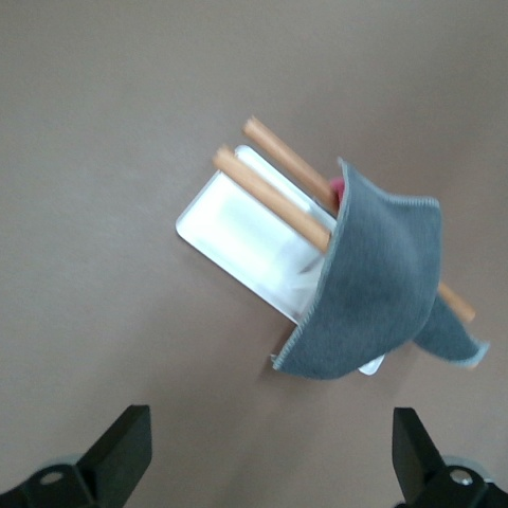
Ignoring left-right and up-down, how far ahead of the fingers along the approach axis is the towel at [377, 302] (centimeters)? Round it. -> 8
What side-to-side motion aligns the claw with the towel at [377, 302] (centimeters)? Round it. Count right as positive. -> 6
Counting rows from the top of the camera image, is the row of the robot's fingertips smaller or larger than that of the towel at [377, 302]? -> larger
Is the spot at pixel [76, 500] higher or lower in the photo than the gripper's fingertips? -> lower
